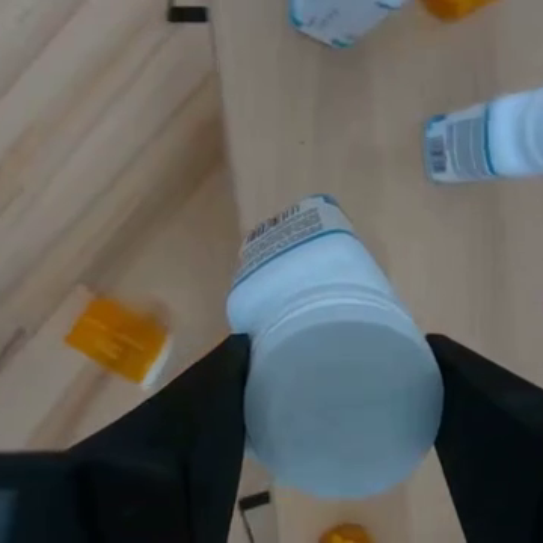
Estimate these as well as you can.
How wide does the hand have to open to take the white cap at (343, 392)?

3.6 cm

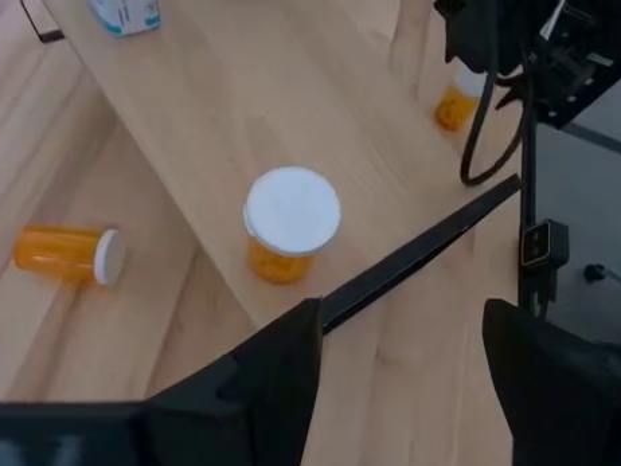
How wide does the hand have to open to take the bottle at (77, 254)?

4.2 cm

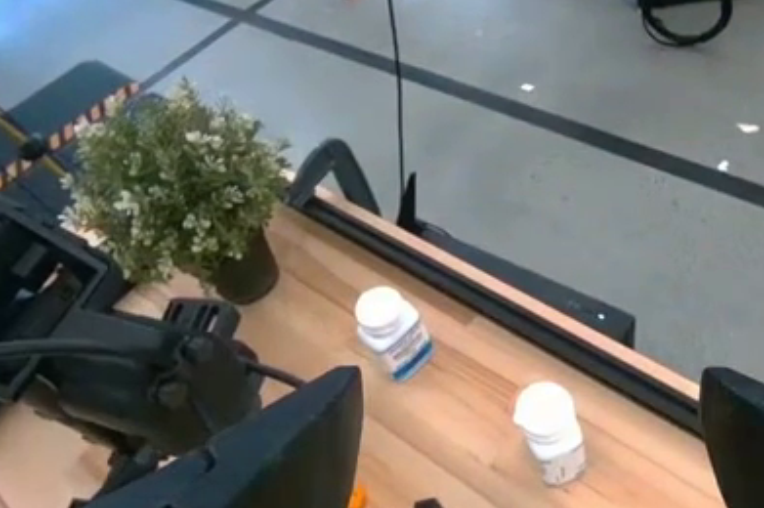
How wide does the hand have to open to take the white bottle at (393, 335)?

4.9 cm

